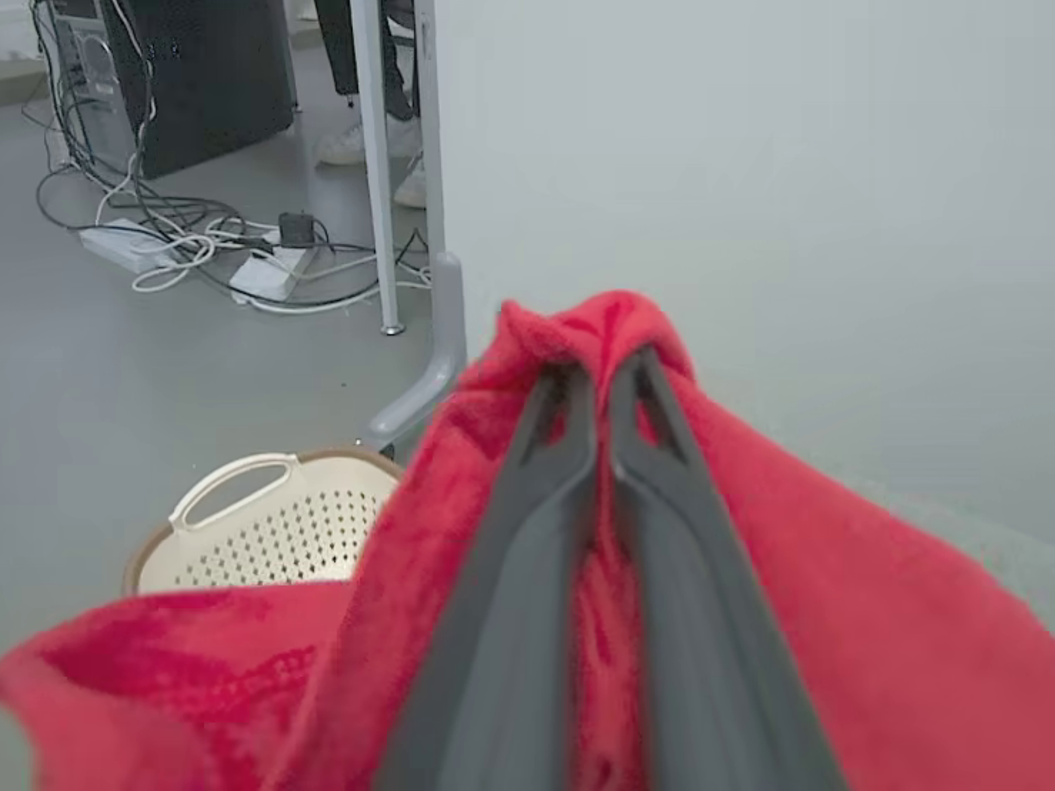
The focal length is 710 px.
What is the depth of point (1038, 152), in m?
0.529
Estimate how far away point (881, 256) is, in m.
0.619
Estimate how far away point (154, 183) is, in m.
1.635
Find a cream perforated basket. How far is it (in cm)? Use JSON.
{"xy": [281, 538], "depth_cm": 68.2}
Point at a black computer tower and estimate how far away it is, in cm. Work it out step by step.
Pixel: (206, 10)
Edges: (64, 79), (287, 47)
Apparent size = sqrt((287 - 64)**2 + (79 - 47)**2) = 225 px
True size ~ 54.6 cm
Distance = focal length * true size / apparent size = 710 * 54.6 / 225 = 172.3 cm
